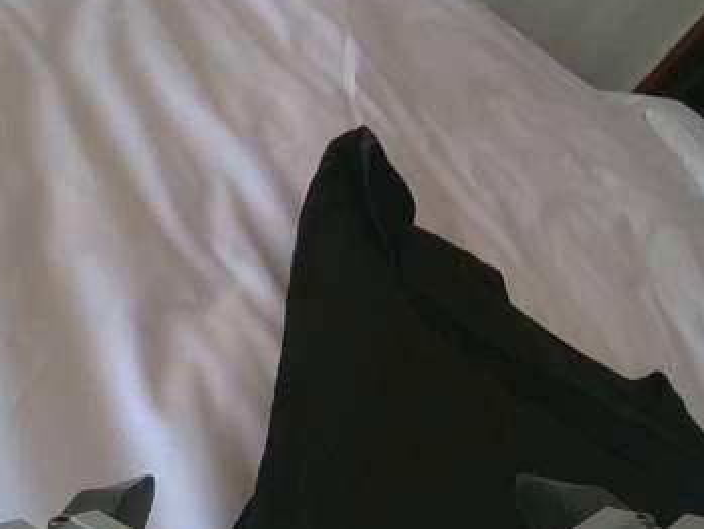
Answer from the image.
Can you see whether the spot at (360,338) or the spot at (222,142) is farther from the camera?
spot at (222,142)

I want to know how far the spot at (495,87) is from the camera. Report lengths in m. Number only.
1.003

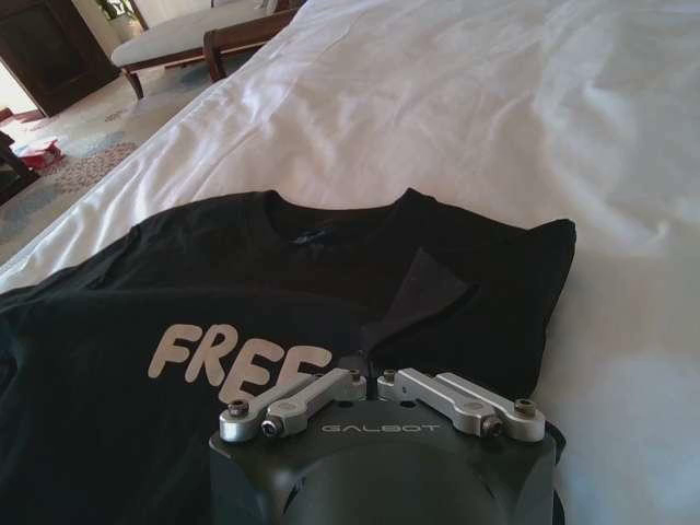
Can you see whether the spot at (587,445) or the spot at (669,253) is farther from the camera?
spot at (669,253)

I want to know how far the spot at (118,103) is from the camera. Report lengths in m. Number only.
3.665

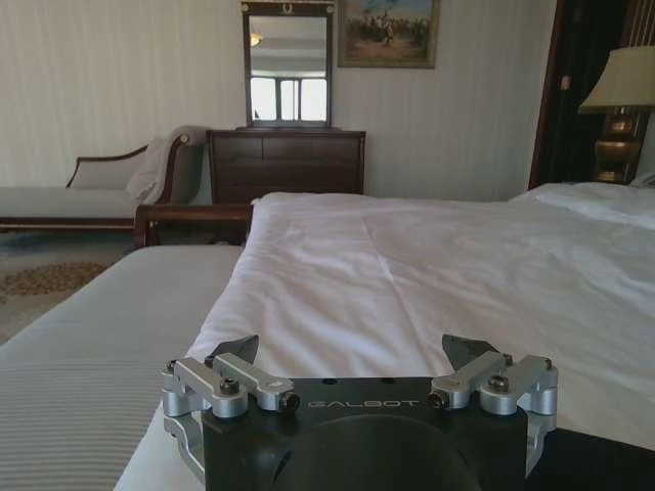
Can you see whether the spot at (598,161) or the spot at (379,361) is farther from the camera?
spot at (598,161)

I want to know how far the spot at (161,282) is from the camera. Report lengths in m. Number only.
1.155

